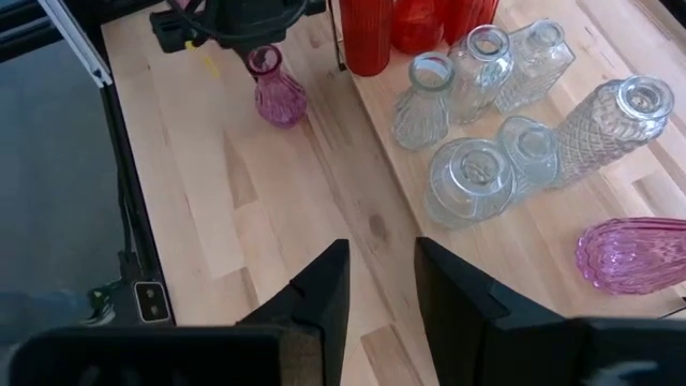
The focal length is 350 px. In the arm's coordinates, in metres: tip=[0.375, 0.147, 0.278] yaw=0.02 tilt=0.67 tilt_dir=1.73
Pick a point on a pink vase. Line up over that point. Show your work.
Pink vase: at (632, 248)
Spot straight below the gripper: (389, 289)
Offset right in the picture ≈ 0.202 m
Offset up in the picture ≈ 0.027 m
Picture right, in the arm's axes = (cos(yaw), sin(yaw)) = (cos(0.02), sin(0.02)) = (1.000, 0.020)
Picture up, in the arm's axes = (-sin(yaw), cos(yaw)) = (-0.020, 1.000)
Move = offset right × picture right + offset up × picture up = 0.202 × (1.000, 0.020) + 0.027 × (-0.020, 1.000) = (0.201, 0.031) m
Goal = tip + move = (0.375, 0.147) + (0.201, 0.031) = (0.576, 0.178) m
Distance to move = √(0.201² + 0.031²) = 0.203 m
Lined up before moving (within 0.02 m)? 0.203 ≥ 0.02, so no
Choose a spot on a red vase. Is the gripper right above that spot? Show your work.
Red vase: at (370, 65)
Spot straight below the gripper: (389, 289)
Offset right in the picture ≈ -0.012 m
Offset up in the picture ≈ 0.239 m
Picture right, in the arm's axes = (cos(yaw), sin(yaw)) = (cos(0.02), sin(0.02)) = (1.000, 0.020)
Picture up, in the arm's axes = (-sin(yaw), cos(yaw)) = (-0.020, 1.000)
Move = offset right × picture right + offset up × picture up = -0.012 × (1.000, 0.020) + 0.239 × (-0.020, 1.000) = (-0.017, 0.239) m
Goal = tip + move = (0.375, 0.147) + (-0.017, 0.239) = (0.358, 0.386) m
Distance to move = √((-0.017)² + 0.239²) = 0.240 m
Lined up (within 0.02 m)? 0.240 ≥ 0.02, so no
